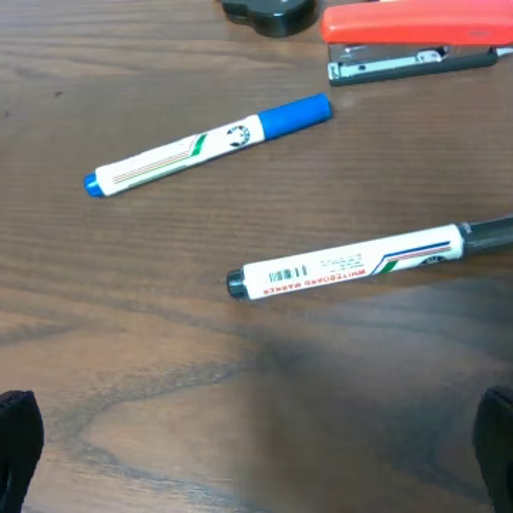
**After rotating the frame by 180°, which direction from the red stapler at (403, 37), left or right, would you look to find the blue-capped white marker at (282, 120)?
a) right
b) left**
a

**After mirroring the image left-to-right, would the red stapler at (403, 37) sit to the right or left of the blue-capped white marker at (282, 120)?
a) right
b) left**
b

